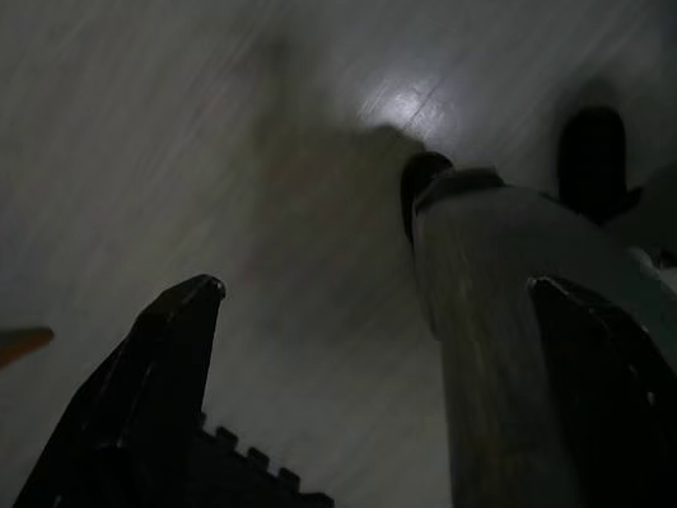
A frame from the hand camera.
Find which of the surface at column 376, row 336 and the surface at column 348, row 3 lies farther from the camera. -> surface at column 376, row 336
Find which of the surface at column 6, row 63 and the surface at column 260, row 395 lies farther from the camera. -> surface at column 260, row 395
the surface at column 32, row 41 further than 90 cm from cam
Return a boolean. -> false
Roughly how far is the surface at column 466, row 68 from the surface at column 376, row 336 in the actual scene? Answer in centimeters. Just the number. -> 33.0
